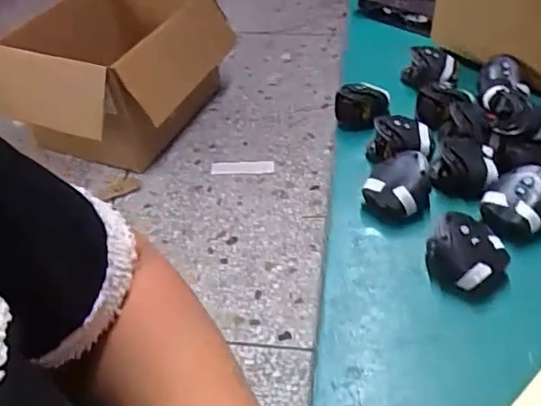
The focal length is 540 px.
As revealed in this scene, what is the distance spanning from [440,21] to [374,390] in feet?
1.99

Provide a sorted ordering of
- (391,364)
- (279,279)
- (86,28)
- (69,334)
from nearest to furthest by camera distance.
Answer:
1. (69,334)
2. (391,364)
3. (279,279)
4. (86,28)

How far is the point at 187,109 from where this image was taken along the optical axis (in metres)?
1.90

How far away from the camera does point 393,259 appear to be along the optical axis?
1.493ft

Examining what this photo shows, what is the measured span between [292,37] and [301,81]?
0.30 m

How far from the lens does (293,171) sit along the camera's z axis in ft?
5.50

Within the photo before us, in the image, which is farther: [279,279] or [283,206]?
[283,206]

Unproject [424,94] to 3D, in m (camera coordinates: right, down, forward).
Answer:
(0.163, -0.115, 0.565)

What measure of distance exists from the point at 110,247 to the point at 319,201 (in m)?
1.24

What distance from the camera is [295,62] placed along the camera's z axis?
207.0 cm

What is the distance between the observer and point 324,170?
5.224 feet

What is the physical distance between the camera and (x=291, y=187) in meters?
1.59

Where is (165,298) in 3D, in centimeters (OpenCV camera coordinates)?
(-6.4, 5.8, 34.0)

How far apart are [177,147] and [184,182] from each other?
16.8cm

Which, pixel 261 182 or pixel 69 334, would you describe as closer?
pixel 69 334

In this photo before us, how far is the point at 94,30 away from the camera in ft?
5.89

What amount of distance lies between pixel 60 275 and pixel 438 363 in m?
0.26

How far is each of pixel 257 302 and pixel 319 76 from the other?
96.0 cm

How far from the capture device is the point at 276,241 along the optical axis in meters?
1.46

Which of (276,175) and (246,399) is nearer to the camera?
(246,399)

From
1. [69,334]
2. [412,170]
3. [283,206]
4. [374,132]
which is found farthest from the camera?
[283,206]

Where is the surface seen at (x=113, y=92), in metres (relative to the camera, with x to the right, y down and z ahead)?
(-0.447, -0.317, 1.561)

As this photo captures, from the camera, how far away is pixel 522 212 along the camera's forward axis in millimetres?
437
